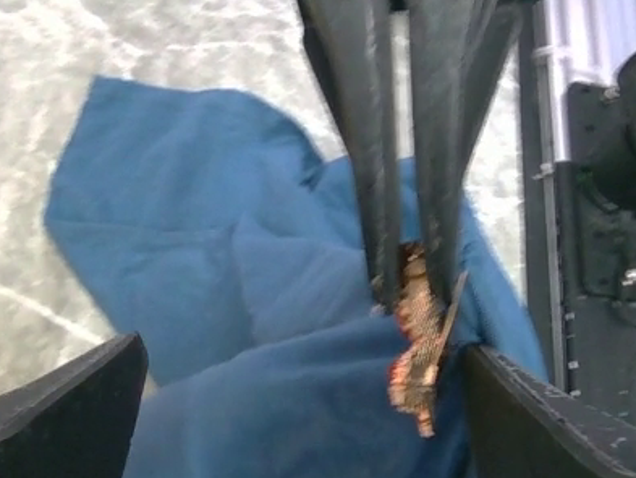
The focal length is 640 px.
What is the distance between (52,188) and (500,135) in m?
0.352

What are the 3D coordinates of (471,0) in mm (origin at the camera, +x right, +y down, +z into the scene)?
(24, -37, 100)

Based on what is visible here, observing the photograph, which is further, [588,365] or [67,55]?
[67,55]

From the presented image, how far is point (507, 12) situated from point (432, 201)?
6.5cm

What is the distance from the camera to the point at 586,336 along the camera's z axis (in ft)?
1.498

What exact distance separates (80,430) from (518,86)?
52.8cm

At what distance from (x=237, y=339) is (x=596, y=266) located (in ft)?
0.896

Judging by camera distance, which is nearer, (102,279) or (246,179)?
(102,279)

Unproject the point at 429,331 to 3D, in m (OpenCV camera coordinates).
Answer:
(0.022, 0.019, 0.126)

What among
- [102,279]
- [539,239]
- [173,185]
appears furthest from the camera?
[539,239]

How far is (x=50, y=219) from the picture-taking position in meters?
0.441

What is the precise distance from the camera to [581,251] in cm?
47.7

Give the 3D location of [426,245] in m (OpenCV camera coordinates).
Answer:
(0.019, 0.001, 0.114)

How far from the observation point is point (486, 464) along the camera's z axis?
0.401 ft

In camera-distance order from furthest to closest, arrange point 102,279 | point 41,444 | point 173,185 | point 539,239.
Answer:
point 539,239 → point 173,185 → point 102,279 → point 41,444

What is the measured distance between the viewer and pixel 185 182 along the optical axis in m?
0.464

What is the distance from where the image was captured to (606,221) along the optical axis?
0.492m

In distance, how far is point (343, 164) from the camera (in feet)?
1.491

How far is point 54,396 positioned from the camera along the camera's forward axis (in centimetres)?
10.2

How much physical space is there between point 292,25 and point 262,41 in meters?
0.031

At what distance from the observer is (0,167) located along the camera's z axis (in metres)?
0.457

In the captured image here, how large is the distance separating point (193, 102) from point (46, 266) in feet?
0.537

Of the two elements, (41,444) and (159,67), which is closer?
(41,444)
